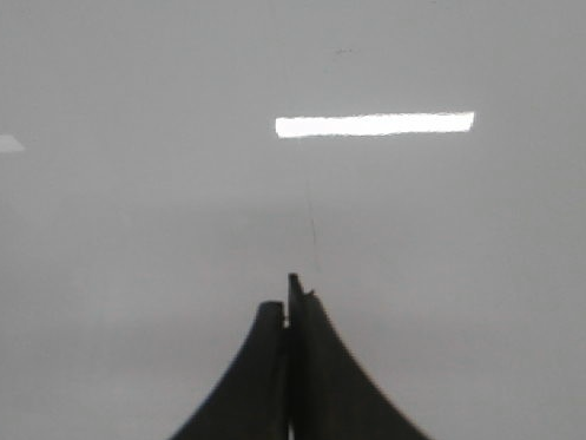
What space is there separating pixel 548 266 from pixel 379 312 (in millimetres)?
93

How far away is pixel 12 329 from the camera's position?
1.106ft

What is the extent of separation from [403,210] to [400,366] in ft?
0.281

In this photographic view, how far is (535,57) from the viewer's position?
12.07 inches

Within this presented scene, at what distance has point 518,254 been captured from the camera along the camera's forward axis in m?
0.317

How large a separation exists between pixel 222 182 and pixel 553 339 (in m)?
0.198

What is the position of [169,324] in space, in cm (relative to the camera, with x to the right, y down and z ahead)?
(-7.0, 5.9, 33.1)

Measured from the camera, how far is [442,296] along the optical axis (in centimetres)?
32.1

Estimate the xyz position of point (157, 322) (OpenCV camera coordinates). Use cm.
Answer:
(-7.7, 5.8, 33.2)

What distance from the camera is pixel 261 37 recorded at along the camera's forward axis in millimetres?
313

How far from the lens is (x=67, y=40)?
319mm

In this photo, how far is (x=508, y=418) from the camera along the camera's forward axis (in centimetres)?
32.8

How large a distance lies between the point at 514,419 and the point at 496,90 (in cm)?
17.8

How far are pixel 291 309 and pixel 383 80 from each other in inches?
8.77

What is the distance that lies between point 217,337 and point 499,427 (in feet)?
0.530

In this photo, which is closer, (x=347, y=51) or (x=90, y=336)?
(x=347, y=51)

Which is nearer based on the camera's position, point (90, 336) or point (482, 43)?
point (482, 43)

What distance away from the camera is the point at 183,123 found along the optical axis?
1.048 ft

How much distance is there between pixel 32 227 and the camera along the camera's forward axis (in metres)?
0.331

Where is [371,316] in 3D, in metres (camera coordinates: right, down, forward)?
(0.043, 0.053, 0.324)

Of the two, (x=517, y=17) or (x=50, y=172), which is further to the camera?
(x=50, y=172)
